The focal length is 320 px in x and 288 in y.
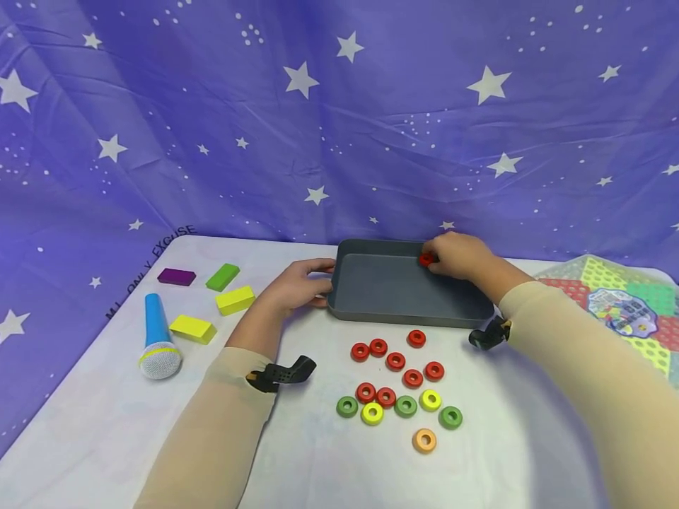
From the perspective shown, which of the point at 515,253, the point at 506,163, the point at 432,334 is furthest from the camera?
the point at 515,253

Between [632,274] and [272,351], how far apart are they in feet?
2.149

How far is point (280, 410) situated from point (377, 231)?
376 mm

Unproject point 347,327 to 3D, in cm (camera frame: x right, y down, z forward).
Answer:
(1.4, 13.2, 53.0)

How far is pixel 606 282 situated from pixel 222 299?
67.8cm

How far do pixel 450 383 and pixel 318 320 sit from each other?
0.229 m

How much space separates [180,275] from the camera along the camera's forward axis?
0.623m

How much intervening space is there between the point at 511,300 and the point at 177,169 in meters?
0.597

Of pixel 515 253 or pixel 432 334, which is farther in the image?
pixel 515 253

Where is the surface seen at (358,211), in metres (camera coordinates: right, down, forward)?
(0.037, -0.090, 0.603)

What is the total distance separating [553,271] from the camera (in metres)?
0.585

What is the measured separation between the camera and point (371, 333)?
1.687ft

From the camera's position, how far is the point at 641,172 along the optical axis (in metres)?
0.439

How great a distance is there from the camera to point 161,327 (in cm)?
53.6

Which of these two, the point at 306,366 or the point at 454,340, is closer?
the point at 306,366

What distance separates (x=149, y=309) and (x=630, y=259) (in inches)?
34.71

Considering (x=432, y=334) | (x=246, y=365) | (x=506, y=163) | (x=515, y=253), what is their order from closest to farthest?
(x=246, y=365), (x=506, y=163), (x=432, y=334), (x=515, y=253)

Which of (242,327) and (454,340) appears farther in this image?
(454,340)

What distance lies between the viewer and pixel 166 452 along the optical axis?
35.4cm

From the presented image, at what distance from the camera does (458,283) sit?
22.67 inches

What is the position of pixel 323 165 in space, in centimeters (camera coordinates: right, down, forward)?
(-2.6, -16.1, 53.3)

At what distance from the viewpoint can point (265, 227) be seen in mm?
688

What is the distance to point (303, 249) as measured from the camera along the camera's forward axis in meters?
0.671
